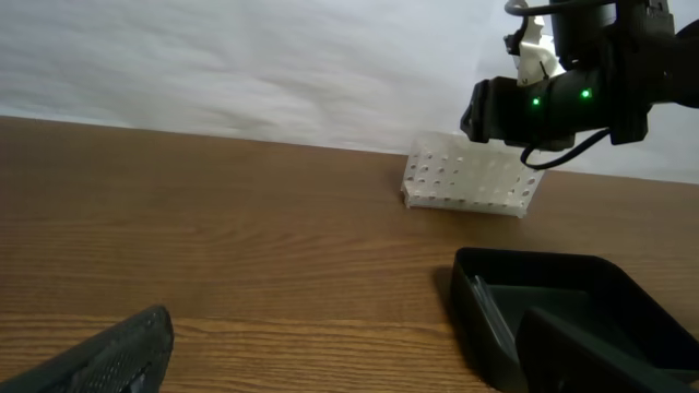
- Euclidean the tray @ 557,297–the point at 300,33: 49.3 cm
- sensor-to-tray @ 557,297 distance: 37.6 cm
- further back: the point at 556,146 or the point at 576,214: the point at 576,214
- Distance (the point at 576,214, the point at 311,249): 43.2 cm
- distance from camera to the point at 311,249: 39.2 cm
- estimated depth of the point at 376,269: 38.0 cm
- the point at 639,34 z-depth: 24.6 cm
